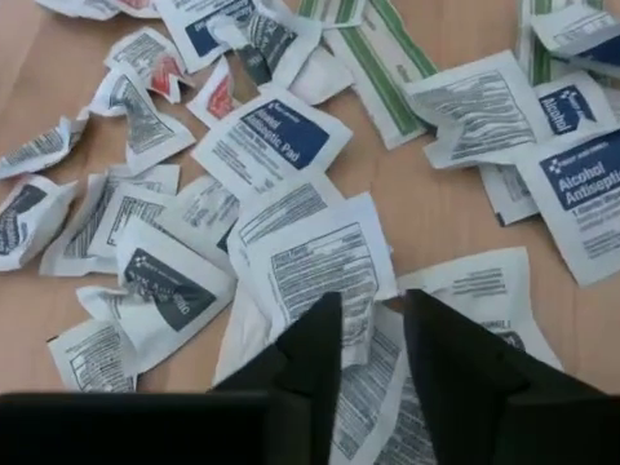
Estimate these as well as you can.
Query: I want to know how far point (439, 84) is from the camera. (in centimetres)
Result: About 16.5 cm
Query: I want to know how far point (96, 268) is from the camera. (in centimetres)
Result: About 18.2 cm
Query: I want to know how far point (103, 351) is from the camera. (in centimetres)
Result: About 16.8 cm
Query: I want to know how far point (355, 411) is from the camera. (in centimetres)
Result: About 13.2 cm
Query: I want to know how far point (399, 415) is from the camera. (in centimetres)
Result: About 12.6 cm
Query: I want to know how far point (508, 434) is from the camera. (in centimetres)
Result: About 5.4 cm
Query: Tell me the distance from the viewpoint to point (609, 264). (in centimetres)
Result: About 13.0 cm
